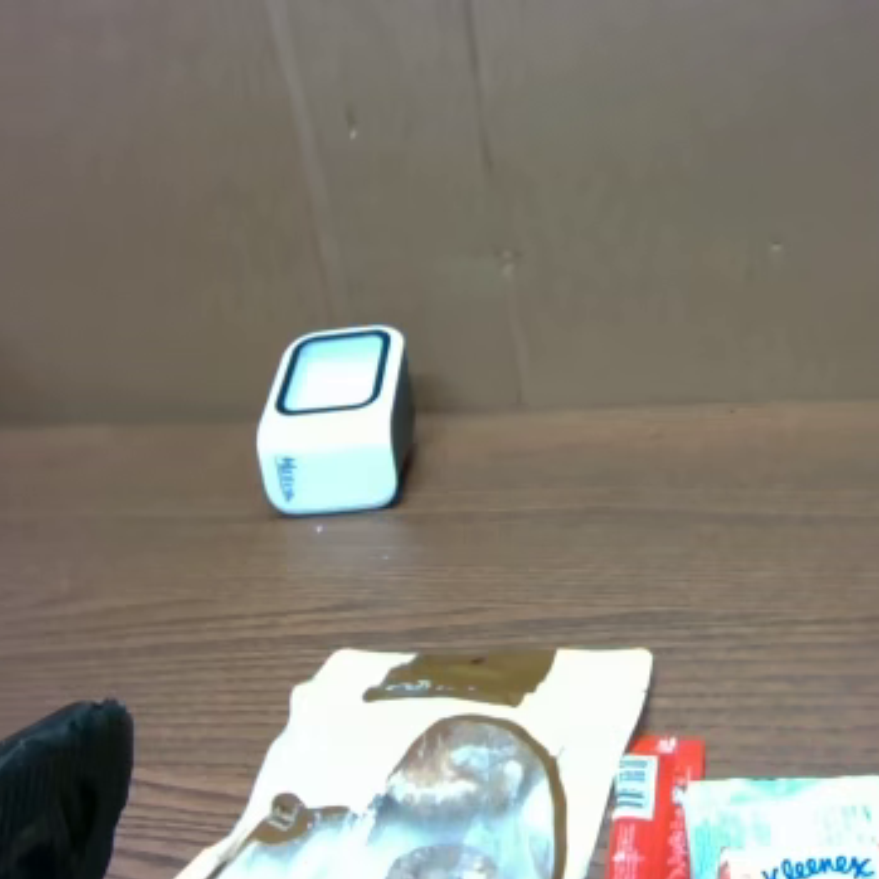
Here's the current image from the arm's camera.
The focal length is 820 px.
What's the left-right and up-down distance between where the gripper is pointing and the red bar wrapper at <648, 865> in m? -> It needs 0.042 m right and 0.167 m down.
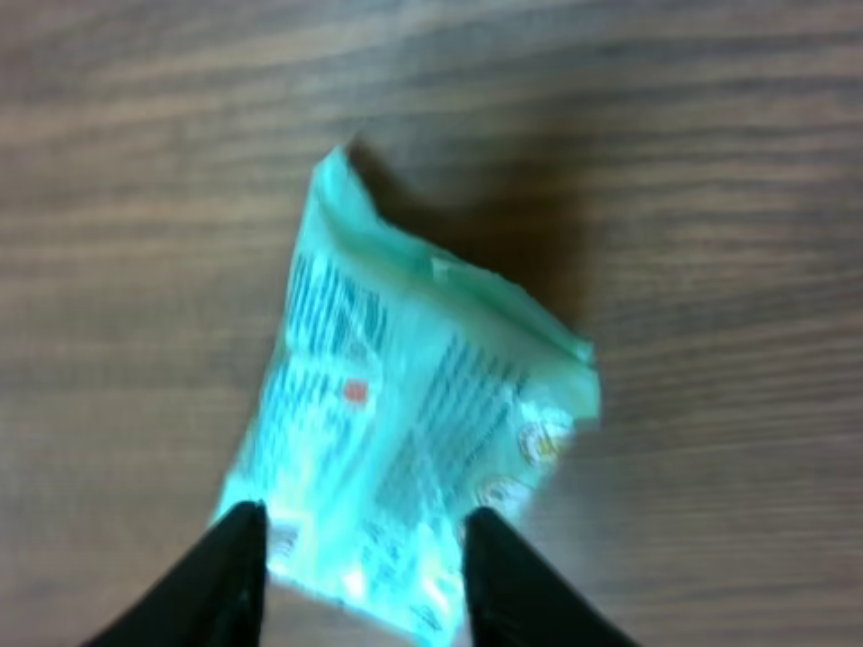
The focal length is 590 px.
What's the left-right and up-down distance between where the gripper is pointing and the green wipes pack at <430, 392> in m? -> It needs 0.012 m right and 0.008 m up.
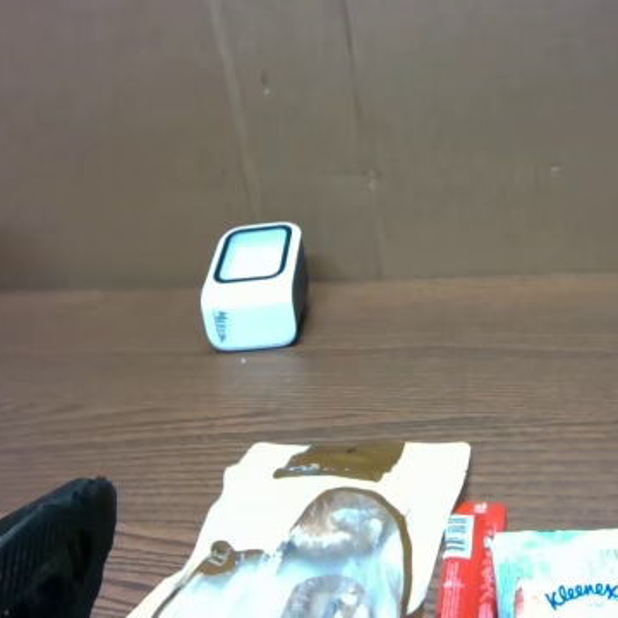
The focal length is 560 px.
What's the left-right and up-down distance between where the gripper is pointing and the red bar wrapper at <467, 589> in m? -> It needs 0.042 m right and 0.167 m down.
